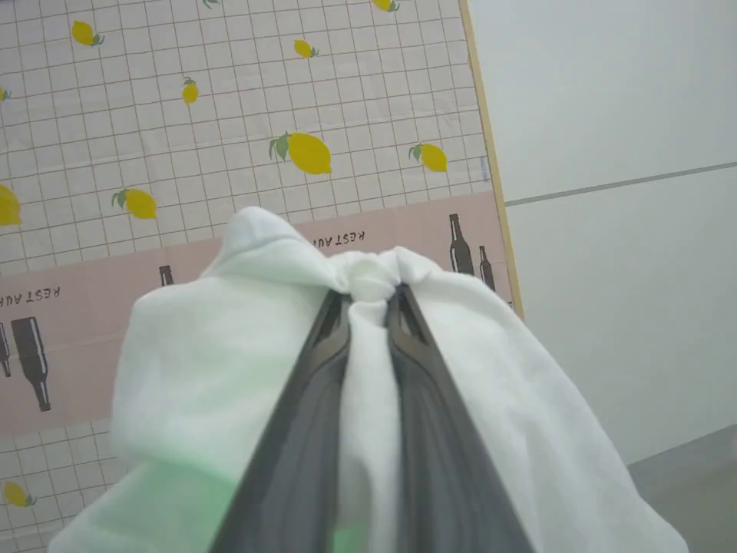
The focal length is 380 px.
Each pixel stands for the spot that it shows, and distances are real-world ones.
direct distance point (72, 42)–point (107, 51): 2.8in
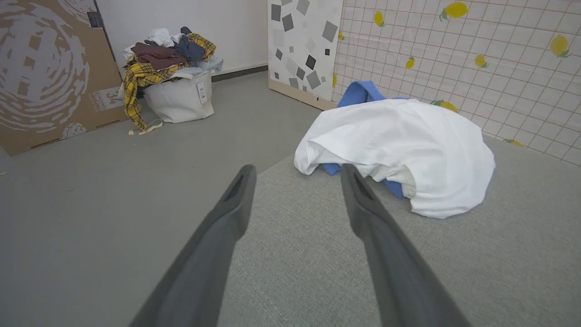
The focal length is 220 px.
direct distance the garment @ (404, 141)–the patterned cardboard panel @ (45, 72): 54.3in
